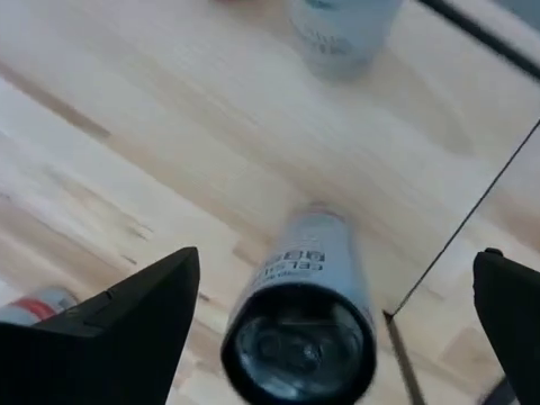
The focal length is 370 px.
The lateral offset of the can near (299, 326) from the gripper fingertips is 0.012 m left.
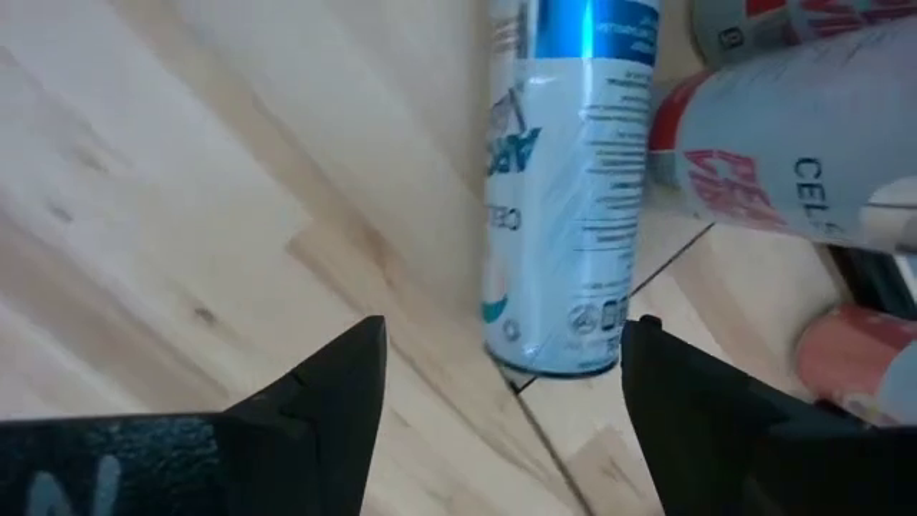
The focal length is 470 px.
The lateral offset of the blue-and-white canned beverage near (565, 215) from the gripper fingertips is 0.022 m right.
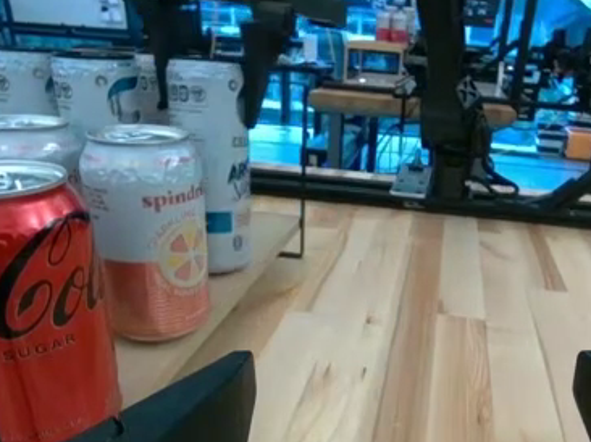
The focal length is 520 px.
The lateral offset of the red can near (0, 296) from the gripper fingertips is 0.146 m left.
